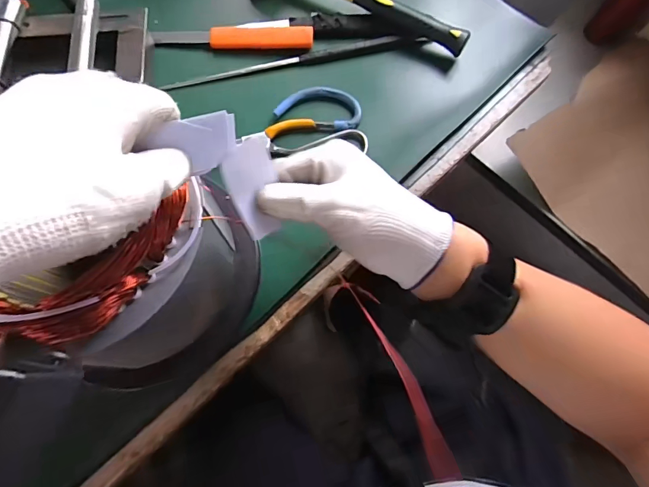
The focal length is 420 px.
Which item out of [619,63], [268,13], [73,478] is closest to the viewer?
[73,478]

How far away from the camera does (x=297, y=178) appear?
26.0 centimetres

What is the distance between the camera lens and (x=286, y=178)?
0.262m

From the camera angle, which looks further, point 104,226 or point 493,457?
point 493,457

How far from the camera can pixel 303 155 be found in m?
0.262

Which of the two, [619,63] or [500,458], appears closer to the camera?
[500,458]

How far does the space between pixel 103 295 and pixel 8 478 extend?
23.6cm

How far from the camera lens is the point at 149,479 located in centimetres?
94.5

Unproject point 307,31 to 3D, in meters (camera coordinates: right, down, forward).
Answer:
(-0.020, -0.253, 0.472)

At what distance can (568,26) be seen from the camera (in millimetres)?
700

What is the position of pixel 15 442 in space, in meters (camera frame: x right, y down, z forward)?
(-0.239, 0.151, 0.347)

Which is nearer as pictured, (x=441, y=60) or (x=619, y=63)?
(x=441, y=60)

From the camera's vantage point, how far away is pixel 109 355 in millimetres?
304

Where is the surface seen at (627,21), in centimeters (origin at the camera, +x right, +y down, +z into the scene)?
(50.3, -37.2, 65.5)

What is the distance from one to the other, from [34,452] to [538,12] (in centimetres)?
97.0

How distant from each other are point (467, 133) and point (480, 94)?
0.160 feet

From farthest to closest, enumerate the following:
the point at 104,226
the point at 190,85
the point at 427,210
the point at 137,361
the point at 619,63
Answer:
1. the point at 619,63
2. the point at 190,85
3. the point at 137,361
4. the point at 427,210
5. the point at 104,226

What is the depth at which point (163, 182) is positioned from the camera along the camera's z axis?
178 millimetres

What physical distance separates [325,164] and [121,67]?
0.312 m

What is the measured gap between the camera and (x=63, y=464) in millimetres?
361

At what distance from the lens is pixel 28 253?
0.131 m

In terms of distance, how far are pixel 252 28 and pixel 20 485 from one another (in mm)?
476

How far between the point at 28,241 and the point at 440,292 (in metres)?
0.216
